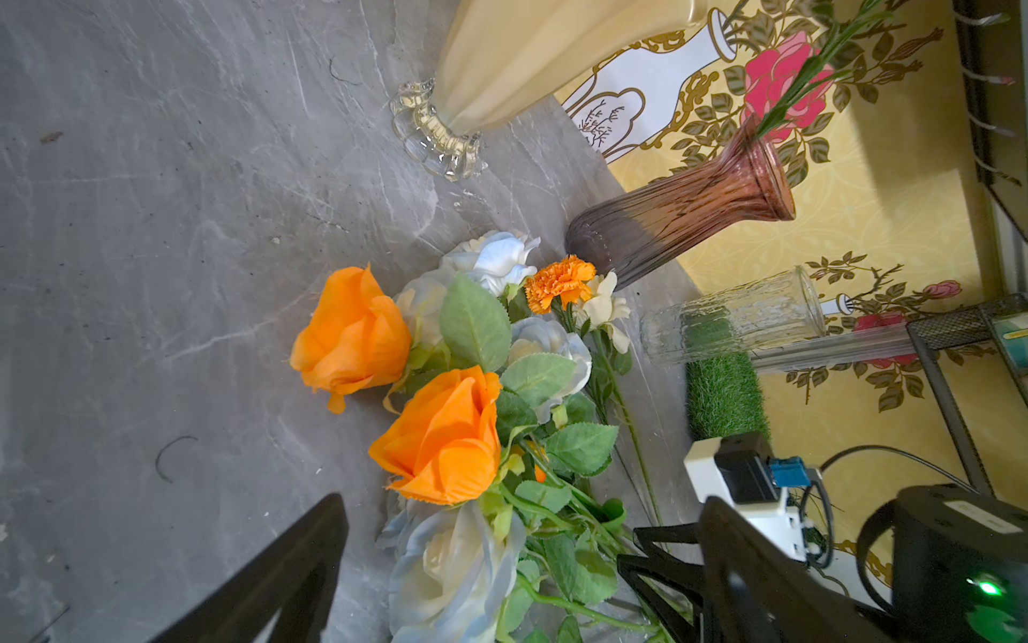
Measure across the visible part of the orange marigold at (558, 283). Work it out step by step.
Actual span ~ 7.4 cm
Opposite edges: (527, 294), (596, 272)
Apparent span = sqrt((596 - 527)**2 + (294 - 272)**2) = 72 px
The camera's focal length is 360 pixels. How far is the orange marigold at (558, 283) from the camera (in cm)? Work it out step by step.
Depth = focal length * actual span / apparent span = 360 * 7.4 / 72 = 37.0 cm
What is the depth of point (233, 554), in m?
0.18
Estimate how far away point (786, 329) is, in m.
0.40
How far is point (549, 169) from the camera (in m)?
0.47
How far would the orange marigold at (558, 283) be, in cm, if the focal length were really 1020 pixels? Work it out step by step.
Depth = focal length * actual span / apparent span = 1020 * 7.4 / 72 = 104.8 cm
